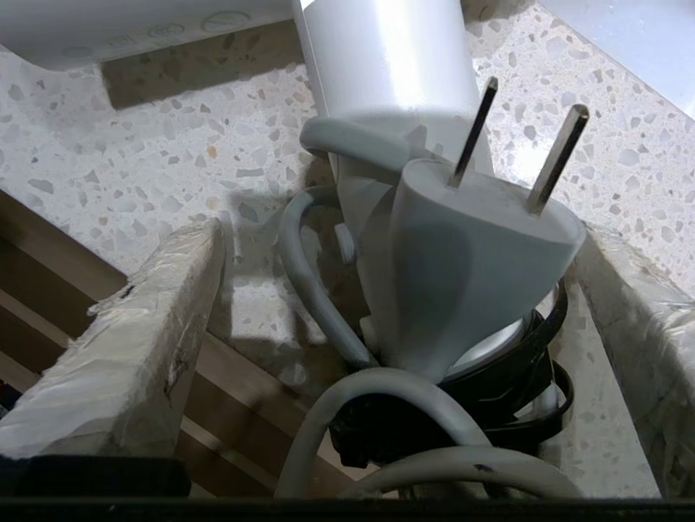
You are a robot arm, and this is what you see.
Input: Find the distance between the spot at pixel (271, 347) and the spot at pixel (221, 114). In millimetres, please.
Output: 69
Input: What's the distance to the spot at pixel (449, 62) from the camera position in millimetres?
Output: 101
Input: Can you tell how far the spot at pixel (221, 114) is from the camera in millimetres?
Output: 135
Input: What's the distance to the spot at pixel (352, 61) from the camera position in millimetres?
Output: 99
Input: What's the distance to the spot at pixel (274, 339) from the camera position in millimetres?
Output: 140
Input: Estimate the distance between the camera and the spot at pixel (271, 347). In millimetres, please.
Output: 140
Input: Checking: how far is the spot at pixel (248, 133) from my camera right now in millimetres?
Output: 135
